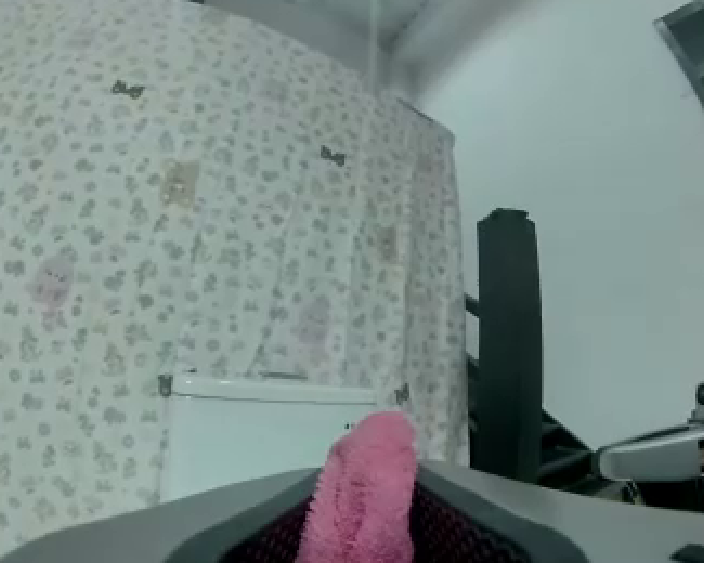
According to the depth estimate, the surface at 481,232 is 110.5 cm from the camera.
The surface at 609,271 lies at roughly 184.6 cm from the camera.
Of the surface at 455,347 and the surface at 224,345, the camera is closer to the surface at 224,345.
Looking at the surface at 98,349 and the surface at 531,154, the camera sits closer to the surface at 98,349.
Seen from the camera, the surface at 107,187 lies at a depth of 63.6 cm.
